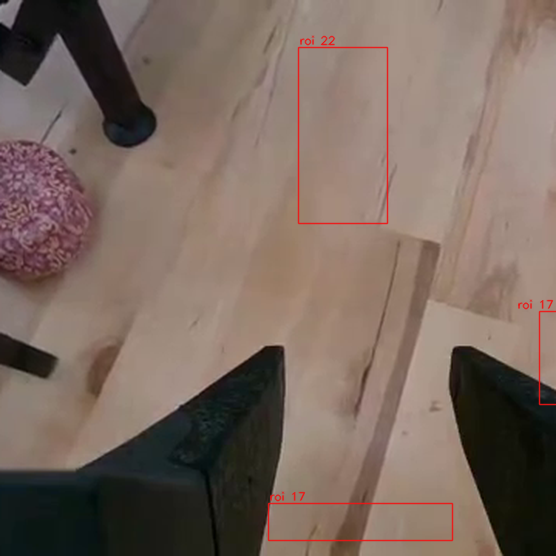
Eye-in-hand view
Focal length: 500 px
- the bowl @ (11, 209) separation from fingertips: 7.5 inches
